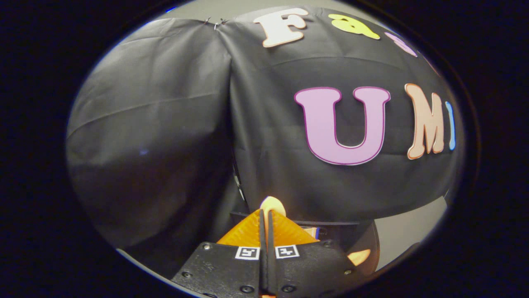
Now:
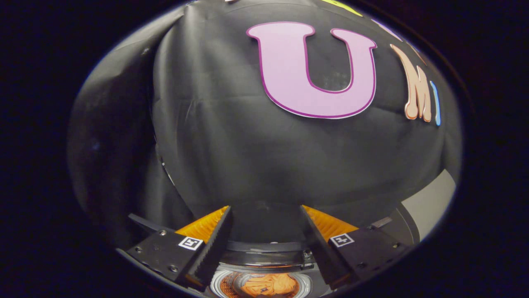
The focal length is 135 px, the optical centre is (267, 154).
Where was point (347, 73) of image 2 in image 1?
[362, 131]
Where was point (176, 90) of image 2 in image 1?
[251, 142]
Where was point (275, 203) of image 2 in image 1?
[309, 218]
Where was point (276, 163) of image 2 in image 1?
[313, 192]
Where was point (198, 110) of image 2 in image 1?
[266, 156]
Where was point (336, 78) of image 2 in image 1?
[355, 133]
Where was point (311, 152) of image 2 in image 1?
[336, 186]
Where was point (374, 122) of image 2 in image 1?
[383, 164]
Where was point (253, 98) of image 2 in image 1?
[301, 151]
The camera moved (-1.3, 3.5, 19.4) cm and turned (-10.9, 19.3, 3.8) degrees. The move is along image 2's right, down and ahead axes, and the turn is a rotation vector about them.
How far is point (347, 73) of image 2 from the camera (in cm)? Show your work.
In image 1: (362, 131)
Lens distortion: too large to triangulate
Depth by eye ≈ 20.8 cm
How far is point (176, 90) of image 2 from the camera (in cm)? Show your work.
In image 1: (251, 142)
Lens distortion: too large to triangulate
Depth by eye ≈ 20.7 cm
